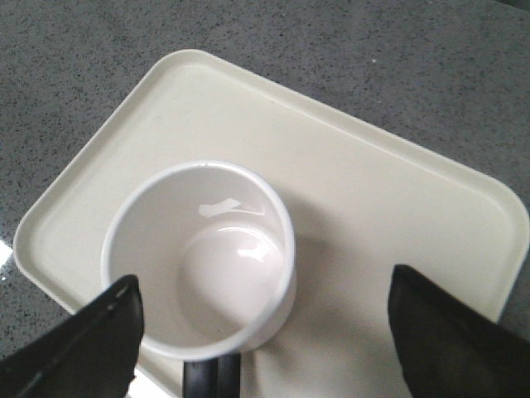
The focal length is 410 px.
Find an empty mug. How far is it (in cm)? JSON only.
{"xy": [199, 258], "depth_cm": 28.1}
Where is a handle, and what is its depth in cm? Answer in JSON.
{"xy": [213, 379], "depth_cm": 20.6}
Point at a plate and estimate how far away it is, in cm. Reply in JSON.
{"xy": [389, 200], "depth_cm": 28.0}
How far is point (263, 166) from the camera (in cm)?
30.3
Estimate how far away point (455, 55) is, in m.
0.324
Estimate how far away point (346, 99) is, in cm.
32.0
